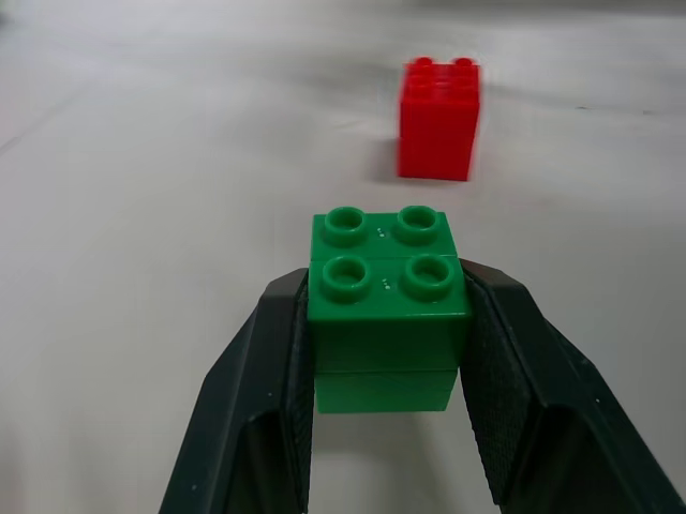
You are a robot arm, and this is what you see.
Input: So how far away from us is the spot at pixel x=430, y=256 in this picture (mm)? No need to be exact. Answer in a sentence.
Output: The spot at pixel x=430, y=256 sits about 85 millimeters away.
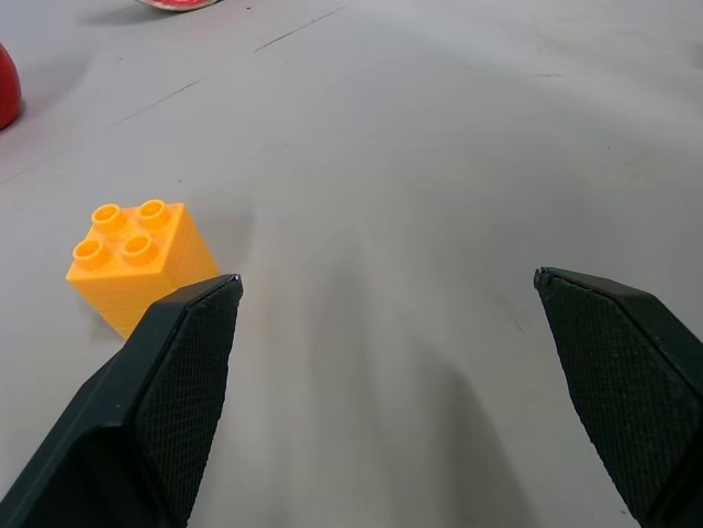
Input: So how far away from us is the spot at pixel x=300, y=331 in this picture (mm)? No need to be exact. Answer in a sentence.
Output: The spot at pixel x=300, y=331 sits about 142 millimeters away.
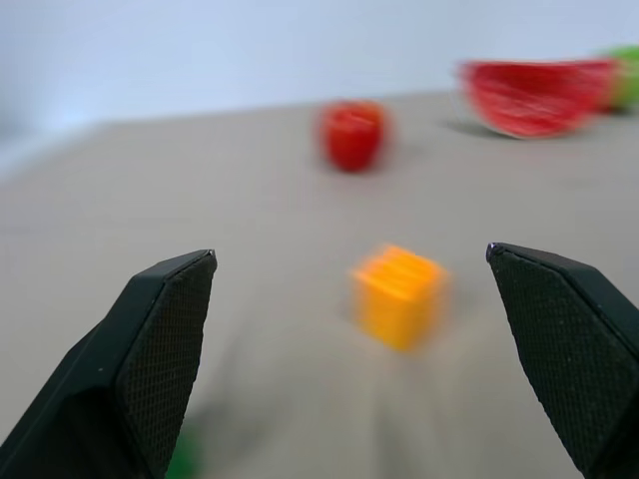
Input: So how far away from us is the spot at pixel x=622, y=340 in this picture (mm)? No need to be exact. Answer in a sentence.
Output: The spot at pixel x=622, y=340 sits about 60 millimeters away.
